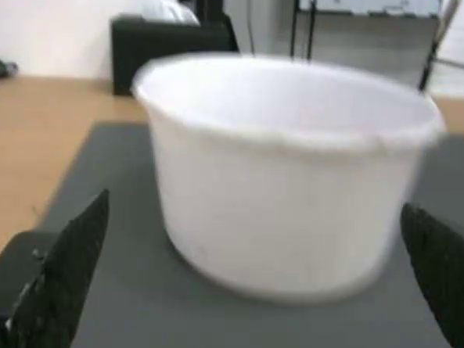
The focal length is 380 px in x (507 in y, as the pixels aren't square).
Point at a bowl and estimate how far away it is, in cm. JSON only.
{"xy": [288, 159], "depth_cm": 21.9}
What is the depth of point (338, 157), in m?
0.22
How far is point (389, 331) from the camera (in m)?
0.24
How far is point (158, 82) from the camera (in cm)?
33.9
